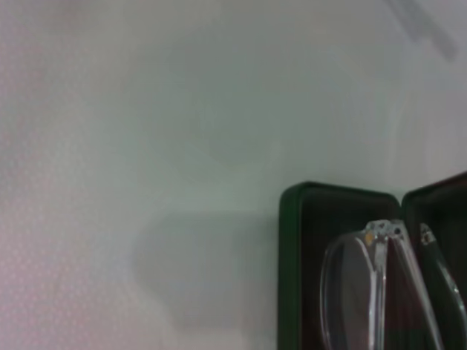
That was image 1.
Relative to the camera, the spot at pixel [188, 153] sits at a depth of 22 cm.
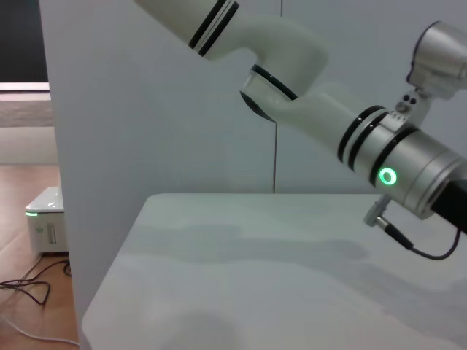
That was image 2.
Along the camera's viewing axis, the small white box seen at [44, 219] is 206 cm out.
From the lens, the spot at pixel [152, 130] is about 78 cm away.
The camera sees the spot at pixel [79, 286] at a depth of 88 cm.
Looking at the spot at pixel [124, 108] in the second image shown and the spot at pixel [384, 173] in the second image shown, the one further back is the spot at pixel [124, 108] in the second image shown.
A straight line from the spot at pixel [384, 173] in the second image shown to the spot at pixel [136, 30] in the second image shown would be 51 cm long.
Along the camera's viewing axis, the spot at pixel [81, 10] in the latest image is 72 cm out.
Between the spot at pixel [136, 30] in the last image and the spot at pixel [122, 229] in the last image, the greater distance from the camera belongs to the spot at pixel [122, 229] in the last image.
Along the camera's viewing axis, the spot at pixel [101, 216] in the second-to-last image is 19 cm out.
